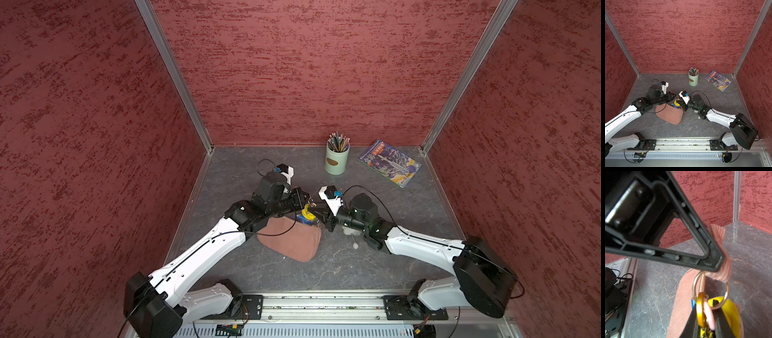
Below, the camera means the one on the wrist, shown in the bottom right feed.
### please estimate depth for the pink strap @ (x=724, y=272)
Approx. 6.6 cm.

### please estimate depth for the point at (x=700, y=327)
Approx. 6.8 cm.

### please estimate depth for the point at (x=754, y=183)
Approx. 46.7 cm.

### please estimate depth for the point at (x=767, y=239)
Approx. 42.0 cm.

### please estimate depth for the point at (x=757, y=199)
Approx. 48.0 cm.

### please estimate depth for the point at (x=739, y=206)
Approx. 63.3 cm.

